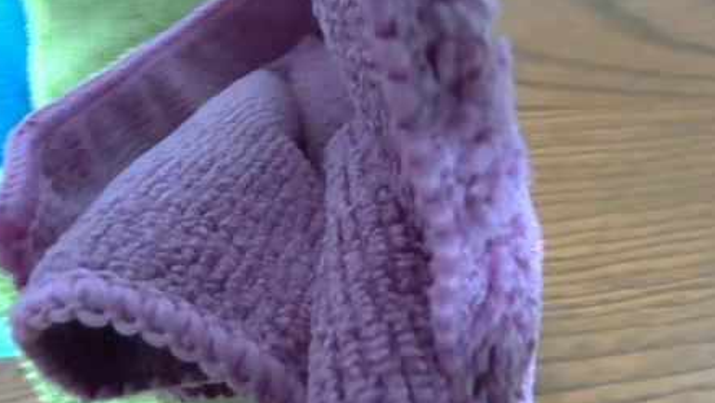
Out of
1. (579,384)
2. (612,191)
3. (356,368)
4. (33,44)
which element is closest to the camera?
(356,368)

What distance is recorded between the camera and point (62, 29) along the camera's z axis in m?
0.167

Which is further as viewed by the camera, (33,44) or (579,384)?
(579,384)

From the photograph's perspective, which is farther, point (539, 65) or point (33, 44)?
point (539, 65)

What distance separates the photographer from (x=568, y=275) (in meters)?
0.242

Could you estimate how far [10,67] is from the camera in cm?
17.4

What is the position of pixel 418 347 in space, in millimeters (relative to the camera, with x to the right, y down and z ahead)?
(8, 19, 69)

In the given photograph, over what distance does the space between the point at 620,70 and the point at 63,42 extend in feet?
0.832

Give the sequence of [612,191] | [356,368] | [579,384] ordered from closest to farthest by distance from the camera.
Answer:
1. [356,368]
2. [579,384]
3. [612,191]

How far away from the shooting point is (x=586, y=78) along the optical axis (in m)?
0.262

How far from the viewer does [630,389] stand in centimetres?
24.0

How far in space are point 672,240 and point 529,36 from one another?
0.418ft

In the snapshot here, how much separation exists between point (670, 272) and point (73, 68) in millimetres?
273

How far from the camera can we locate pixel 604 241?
0.249 meters

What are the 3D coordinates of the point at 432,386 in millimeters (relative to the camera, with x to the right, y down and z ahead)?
(10, 23, 67)

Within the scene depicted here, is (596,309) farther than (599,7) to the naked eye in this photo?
No

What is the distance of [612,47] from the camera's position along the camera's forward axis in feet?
0.883

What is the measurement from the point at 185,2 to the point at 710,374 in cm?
28.9

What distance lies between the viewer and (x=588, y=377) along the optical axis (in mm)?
236

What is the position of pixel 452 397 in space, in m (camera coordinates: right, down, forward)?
(0.012, 0.025, 0.068)

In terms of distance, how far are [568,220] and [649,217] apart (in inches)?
1.91

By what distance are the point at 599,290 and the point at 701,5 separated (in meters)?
0.186

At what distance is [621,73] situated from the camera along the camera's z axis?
0.268 metres
